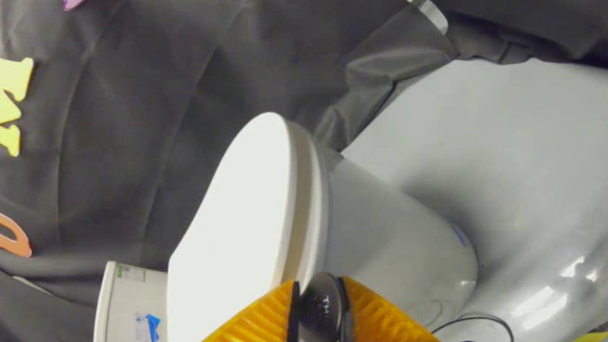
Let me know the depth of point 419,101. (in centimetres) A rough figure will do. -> 74 centimetres
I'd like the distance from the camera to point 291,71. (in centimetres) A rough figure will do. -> 83 centimetres
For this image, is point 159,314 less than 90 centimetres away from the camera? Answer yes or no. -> yes
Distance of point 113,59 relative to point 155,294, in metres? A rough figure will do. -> 0.76 metres
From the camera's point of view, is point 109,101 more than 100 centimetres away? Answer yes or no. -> no
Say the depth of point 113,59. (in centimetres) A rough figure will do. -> 62 centimetres
